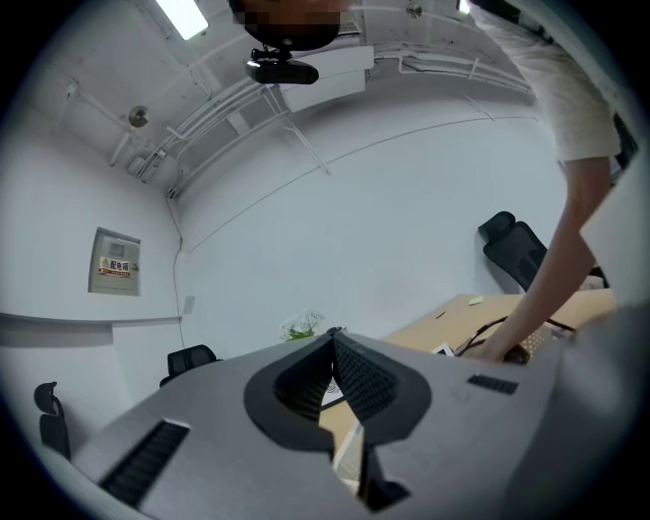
**Question:** Find the distance between the spot at (294, 293) and the spot at (321, 306). I need it in millimeters.
**Answer:** 210

**Question:** Find the distance between the spot at (291, 284) and the spot at (283, 193). I need it in millimeters.
**Answer:** 748

**Question:** Find the distance between the spot at (240, 208) and the spot at (280, 275). I need it in millimeters.
**Answer:** 758

**Question:** Is the spot at (291, 284) nearer than 500 mm to the camera or not?
**Answer:** no

**Question:** How far from the camera would you say the spot at (294, 293) is in millimeters?
**Answer:** 1027

**Question:** Along the viewing direction, how far away is the spot at (240, 208) in millimeters?
**Answer:** 1246

**Question:** The spot at (283, 193) is how far from the camera in millimeters?
**Answer:** 1187

**Question:** Depth reading at the spot at (280, 275) in millimeters?
**Answer:** 1065

